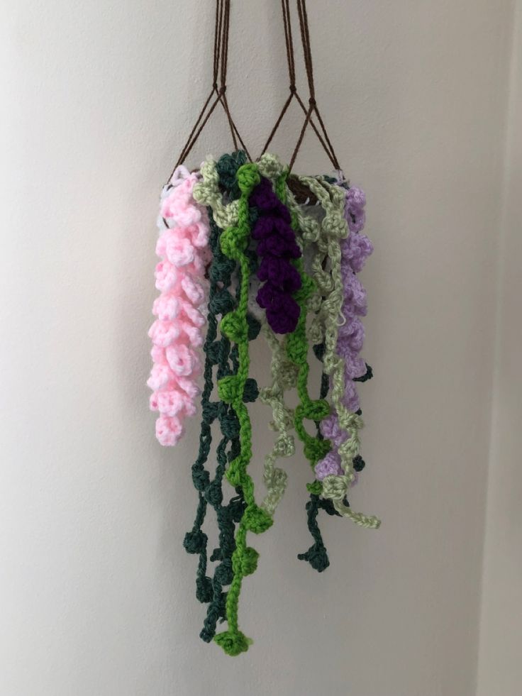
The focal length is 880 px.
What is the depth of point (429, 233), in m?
0.84
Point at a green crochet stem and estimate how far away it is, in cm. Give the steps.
Location: (235, 397)
Opposite edges: (239, 653), (242, 167)
Apparent span = √((242 - 239)² + (653 - 167)²) = 486 px
Physical span ≈ 37.2 cm
Depth = focal length × physical span / apparent span = 880 × 37.2 / 486 = 67.4 cm
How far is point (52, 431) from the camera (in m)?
0.73
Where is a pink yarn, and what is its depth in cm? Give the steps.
Location: (179, 307)
Opposite edges: (170, 445), (185, 169)
Apparent span = √((185 - 170)² + (445 - 169)²) = 276 px
Physical span ≈ 21.4 cm
Depth = focal length × physical span / apparent span = 880 × 21.4 / 276 = 68.2 cm
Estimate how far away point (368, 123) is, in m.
0.80
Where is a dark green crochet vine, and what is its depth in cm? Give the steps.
Location: (226, 422)
Opposite edges: (208, 638), (226, 156)
Apparent span = √((226 - 208)² + (638 - 156)²) = 482 px
Physical span ≈ 38.1 cm
Depth = focal length × physical span / apparent span = 880 × 38.1 / 482 = 69.6 cm
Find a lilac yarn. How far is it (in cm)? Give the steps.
Location: (349, 327)
Opposite edges: (336, 474), (359, 189)
Apparent span = √((359 - 336)² + (474 - 189)²) = 286 px
Physical span ≈ 23.6 cm
Depth = focal length × physical span / apparent span = 880 × 23.6 / 286 = 72.6 cm
